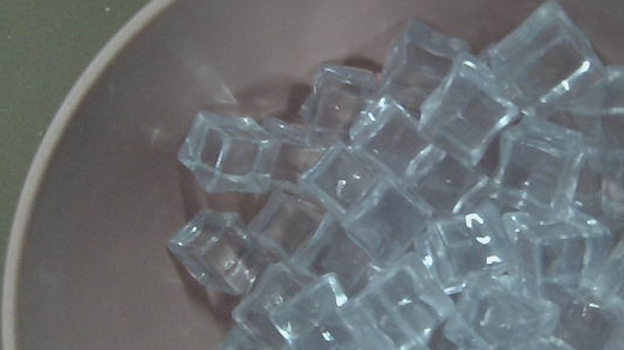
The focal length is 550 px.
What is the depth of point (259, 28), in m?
0.165
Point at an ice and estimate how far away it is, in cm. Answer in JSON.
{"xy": [229, 154], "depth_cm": 17.3}
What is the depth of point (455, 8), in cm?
17.0
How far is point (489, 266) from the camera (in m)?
0.166
